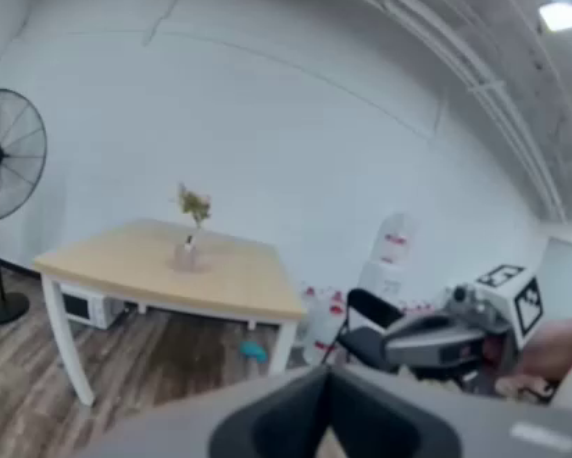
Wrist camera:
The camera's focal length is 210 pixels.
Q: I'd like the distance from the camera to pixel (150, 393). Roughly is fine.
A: About 0.84m
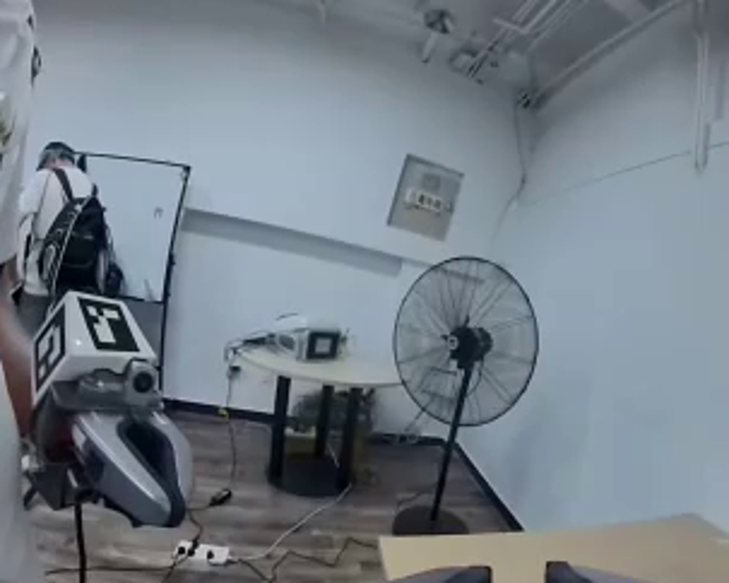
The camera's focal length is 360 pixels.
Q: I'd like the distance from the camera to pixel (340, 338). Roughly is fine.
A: About 2.19m
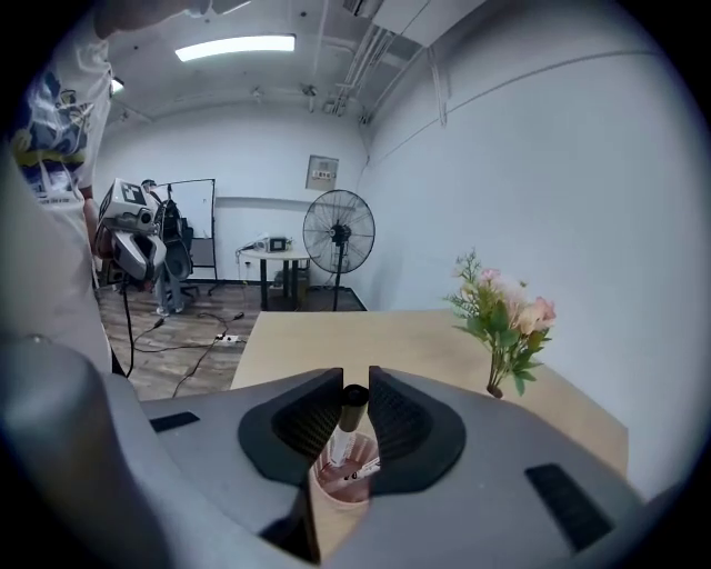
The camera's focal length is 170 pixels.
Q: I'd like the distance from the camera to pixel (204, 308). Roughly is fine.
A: About 1.71m
